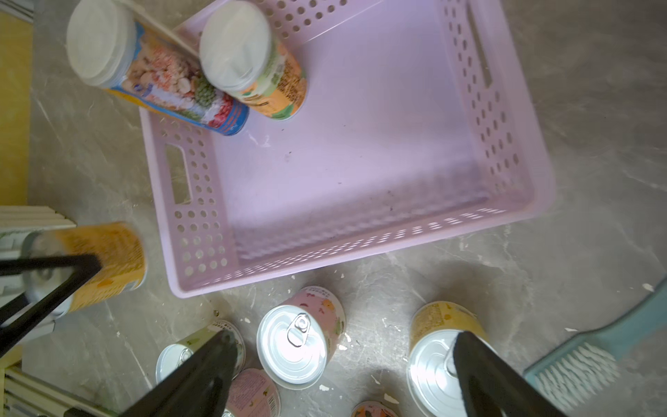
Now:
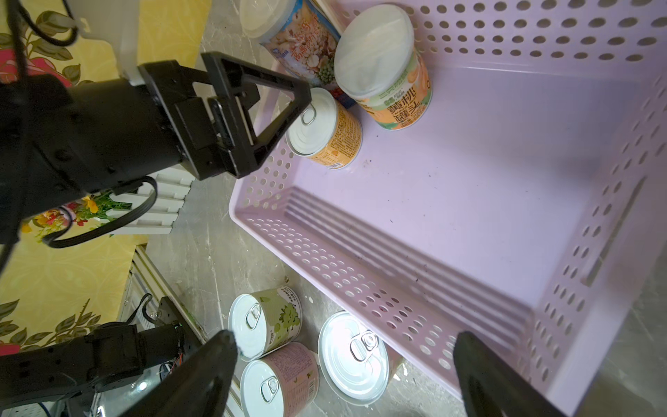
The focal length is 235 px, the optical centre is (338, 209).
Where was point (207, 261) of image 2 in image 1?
[117, 339]
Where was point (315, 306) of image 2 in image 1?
[253, 324]
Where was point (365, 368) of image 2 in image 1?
[306, 350]
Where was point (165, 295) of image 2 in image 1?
[69, 408]
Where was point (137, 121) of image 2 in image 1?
out of view
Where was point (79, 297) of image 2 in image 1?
out of view
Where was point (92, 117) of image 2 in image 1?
moved
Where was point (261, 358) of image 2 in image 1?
hidden
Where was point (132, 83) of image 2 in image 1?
out of view
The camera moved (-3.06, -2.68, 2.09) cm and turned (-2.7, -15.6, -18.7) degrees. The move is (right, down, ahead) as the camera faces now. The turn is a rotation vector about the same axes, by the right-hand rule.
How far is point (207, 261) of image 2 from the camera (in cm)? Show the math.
Match in image 1: (117, 339)
Lens distortion: small, but non-square pixels can throw off triangulation
Depth by eye ≈ 45.9 cm
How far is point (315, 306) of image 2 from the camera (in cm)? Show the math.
Match in image 1: (253, 324)
Lens distortion: small, but non-square pixels can throw off triangulation
Depth by eye ≈ 31.9 cm
